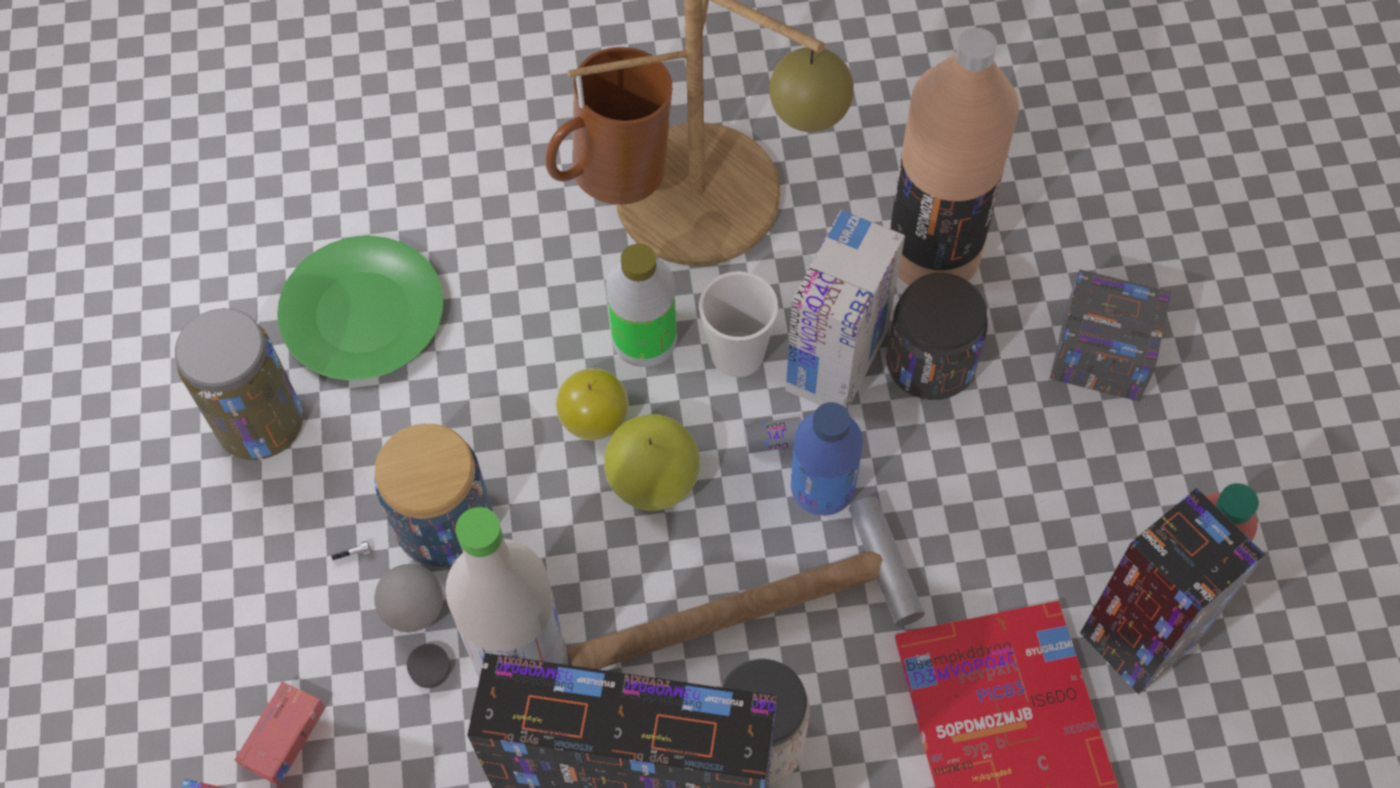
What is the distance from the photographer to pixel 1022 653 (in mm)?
1446

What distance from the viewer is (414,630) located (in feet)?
4.741

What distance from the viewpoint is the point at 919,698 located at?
1.430 metres

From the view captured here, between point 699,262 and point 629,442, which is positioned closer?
point 629,442

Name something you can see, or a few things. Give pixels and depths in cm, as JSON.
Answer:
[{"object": "plate", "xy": [360, 307], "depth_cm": 160.8}, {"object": "bottle", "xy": [953, 160], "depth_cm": 142.3}]

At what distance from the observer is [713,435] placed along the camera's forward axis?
155.1 centimetres

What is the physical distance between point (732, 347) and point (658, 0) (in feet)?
1.469

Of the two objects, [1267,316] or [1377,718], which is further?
[1267,316]

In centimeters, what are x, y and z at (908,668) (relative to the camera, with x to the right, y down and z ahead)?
(17.2, 22.6, 144.1)

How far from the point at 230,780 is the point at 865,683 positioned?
1.718 ft

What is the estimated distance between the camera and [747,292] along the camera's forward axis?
1540mm

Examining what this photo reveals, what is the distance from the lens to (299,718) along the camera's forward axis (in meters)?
1.416

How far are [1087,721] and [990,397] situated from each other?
1.000 ft

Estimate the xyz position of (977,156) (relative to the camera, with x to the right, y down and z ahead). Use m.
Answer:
(0.225, -0.192, 1.417)

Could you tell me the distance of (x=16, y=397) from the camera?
1575 millimetres

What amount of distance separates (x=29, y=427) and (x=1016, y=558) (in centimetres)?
87.9

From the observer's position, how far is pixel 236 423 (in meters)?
1.471

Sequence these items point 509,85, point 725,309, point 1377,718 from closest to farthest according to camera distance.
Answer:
point 1377,718 < point 725,309 < point 509,85
